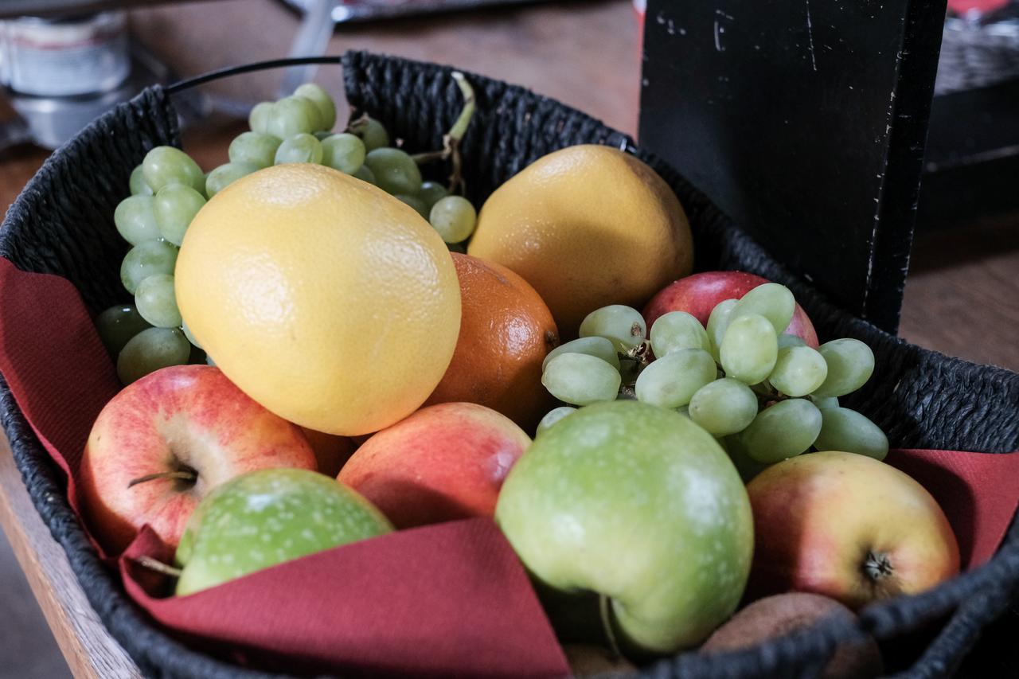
The yellow grapefruit near x=320, y=298 measures 9.8 cm across.
As the crow flies, the bunch of green grapes near x=191, y=191 to the brown kiwi near x=790, y=621 is 30.1 cm.
In reality, the white speckled green apple near x=634, y=521 is 7.7 cm wide.
